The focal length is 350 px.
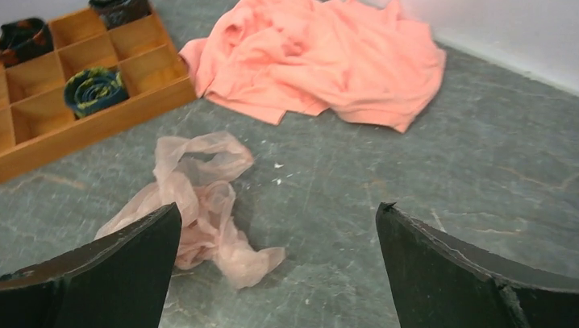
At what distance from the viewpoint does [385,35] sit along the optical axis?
58.3cm

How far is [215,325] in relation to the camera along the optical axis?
38.4cm

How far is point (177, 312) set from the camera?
0.393 metres

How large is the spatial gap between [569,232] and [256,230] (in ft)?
1.251

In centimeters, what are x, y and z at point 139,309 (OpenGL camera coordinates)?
(-4.6, -4.5, -10.4)

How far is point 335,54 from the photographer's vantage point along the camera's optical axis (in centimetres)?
55.9

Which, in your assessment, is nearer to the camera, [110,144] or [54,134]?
[54,134]

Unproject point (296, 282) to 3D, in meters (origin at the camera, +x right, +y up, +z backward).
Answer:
(0.008, -0.139, -0.405)

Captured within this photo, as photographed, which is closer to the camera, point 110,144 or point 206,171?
point 206,171

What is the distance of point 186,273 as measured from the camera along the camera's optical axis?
1.361 feet

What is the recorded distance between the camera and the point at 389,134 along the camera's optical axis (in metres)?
0.504

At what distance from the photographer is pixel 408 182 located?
465 millimetres

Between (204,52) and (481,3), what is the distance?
44.1 cm

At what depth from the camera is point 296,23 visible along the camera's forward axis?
22.45 inches

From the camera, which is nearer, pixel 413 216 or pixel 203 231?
pixel 203 231

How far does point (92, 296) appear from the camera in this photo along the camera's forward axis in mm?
78

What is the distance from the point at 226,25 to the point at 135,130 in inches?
9.03

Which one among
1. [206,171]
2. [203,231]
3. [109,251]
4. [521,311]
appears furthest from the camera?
[206,171]

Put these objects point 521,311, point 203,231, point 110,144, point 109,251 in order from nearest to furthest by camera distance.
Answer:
point 521,311 → point 109,251 → point 203,231 → point 110,144

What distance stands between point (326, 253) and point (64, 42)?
0.581 meters

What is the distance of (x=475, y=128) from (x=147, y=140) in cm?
47.8

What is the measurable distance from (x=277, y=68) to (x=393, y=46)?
19.4cm

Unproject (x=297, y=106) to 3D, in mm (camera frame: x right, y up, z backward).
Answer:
(11, 86, -527)
